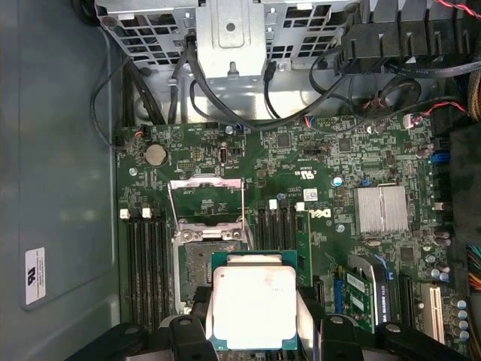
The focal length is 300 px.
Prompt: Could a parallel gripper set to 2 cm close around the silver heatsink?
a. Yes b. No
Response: b

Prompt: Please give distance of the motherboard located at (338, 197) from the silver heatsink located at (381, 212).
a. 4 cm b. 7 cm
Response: a

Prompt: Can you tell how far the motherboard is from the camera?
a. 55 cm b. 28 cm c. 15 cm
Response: b

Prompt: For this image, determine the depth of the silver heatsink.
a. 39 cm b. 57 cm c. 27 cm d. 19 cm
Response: c

